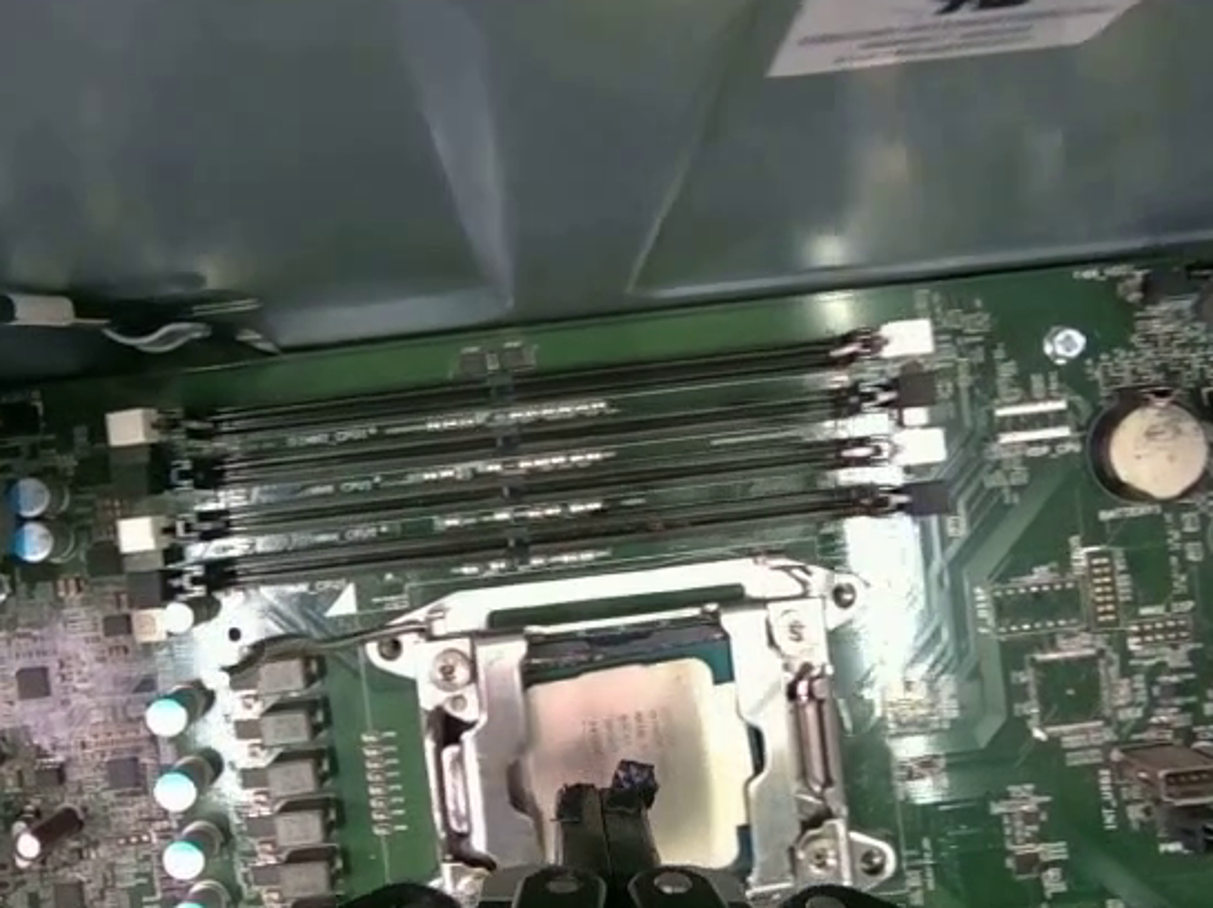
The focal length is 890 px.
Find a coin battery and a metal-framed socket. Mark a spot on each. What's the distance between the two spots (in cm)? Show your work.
Coin battery: at (1149, 446), depth ≈ 18.0 cm
Metal-framed socket: at (464, 737), depth ≈ 17.5 cm
Difference across the image ≈ 15.2 cm
Depth difference = 18.0 − 17.5 = 0.5 cm
Straight-line distance = √(difference across the image² + depth difference²) = √(15.2² + 0.5²) = 15.2 cm
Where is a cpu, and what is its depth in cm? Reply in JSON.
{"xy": [595, 702], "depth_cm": 17.6}
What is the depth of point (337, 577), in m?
0.184
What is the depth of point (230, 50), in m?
0.072
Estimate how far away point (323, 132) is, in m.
0.089
